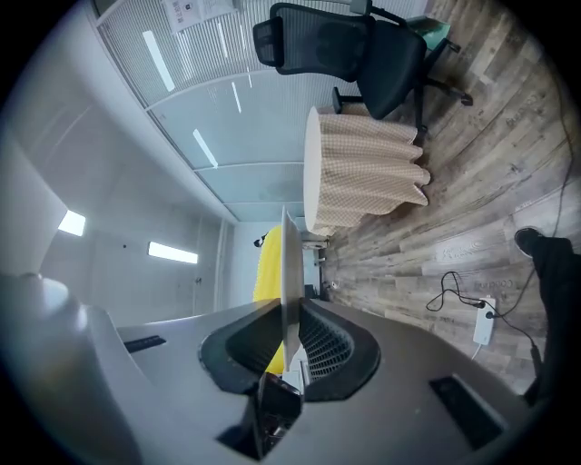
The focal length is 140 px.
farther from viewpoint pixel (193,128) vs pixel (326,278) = pixel (326,278)
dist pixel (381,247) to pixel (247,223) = 11.6 feet
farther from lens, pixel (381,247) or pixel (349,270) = pixel (349,270)
